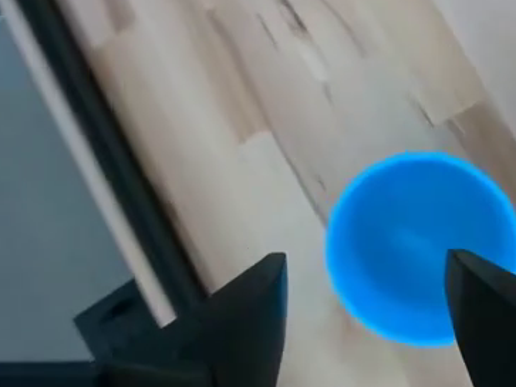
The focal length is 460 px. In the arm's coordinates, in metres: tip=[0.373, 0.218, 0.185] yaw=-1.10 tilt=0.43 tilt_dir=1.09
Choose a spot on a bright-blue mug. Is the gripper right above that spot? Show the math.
Bright-blue mug: at (422, 207)
Spot straight below the gripper: (416, 221)
Offset right in the picture: about 0.005 m
Offset up in the picture: about 0.009 m
Picture right, in the arm's axes = (cos(yaw), sin(yaw)) = (cos(-1.10), sin(-1.10)) = (0.454, -0.891)
Picture up, in the arm's axes = (-sin(yaw), cos(yaw)) = (0.891, 0.454)
Move = offset right * picture right + offset up * picture up = 0.005 * (0.454, -0.891) + 0.009 * (0.891, 0.454) = (0.010, 0.000) m
New position = tip + move = (0.373, 0.218) + (0.010, 0.000) = (0.383, 0.218) m
Length of the move = sqrt(0.010^2 + 0.000^2) = 0.010 m
Lined up (within 0.02 m)? 0.010 < 0.02, so yes
